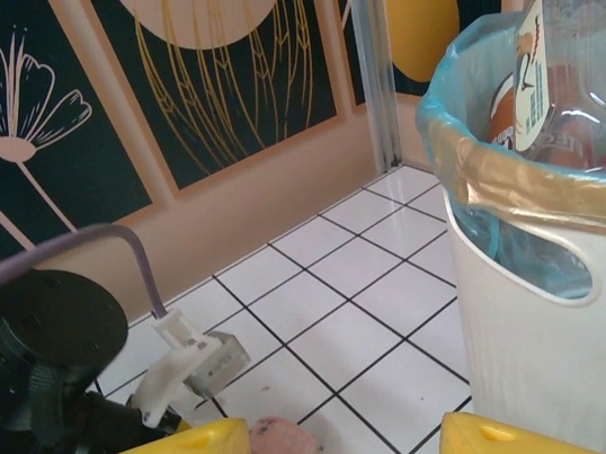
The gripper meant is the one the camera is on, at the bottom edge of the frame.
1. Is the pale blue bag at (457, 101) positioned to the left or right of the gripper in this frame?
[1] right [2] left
1
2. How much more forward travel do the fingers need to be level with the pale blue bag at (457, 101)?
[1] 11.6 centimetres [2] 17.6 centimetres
2
